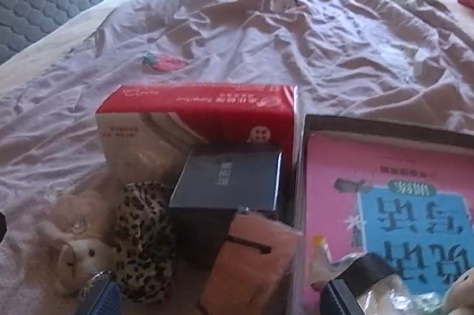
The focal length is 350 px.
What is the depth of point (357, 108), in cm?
38.0
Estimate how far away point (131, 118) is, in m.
0.289
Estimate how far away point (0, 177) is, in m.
0.354
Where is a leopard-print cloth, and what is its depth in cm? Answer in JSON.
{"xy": [143, 230], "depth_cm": 23.3}
